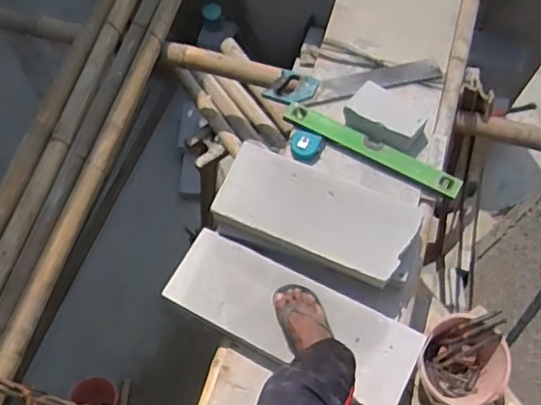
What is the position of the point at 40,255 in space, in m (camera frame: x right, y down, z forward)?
(-0.605, 0.139, 1.475)

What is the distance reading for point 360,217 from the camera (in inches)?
51.28

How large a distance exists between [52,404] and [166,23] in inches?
46.87

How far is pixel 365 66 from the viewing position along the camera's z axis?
161.3 centimetres

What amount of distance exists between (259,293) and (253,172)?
289 millimetres

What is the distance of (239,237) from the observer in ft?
4.508

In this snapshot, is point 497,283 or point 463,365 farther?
point 497,283

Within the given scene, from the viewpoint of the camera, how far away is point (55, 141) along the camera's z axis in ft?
5.249

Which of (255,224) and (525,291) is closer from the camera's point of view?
(255,224)

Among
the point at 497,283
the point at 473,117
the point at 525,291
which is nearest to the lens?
the point at 473,117

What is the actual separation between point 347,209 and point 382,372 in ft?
1.215

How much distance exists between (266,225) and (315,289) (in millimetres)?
192

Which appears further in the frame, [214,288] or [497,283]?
[497,283]

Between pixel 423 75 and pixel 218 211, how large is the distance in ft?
2.333

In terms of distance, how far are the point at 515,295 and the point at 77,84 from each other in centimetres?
176.2

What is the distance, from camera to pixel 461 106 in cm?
160.4

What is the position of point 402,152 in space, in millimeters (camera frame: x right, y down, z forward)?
(346, -130, 1465)

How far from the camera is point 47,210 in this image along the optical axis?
5.064 ft

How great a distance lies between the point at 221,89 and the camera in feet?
6.370

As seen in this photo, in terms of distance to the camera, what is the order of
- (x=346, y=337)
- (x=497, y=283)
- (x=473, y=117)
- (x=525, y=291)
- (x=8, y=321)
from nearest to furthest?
(x=346, y=337) < (x=8, y=321) < (x=473, y=117) < (x=525, y=291) < (x=497, y=283)

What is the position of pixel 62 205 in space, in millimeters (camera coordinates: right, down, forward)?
(-578, 9, 1558)

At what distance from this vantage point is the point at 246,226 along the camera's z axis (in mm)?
1353

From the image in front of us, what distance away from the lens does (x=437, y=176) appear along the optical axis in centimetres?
143.9
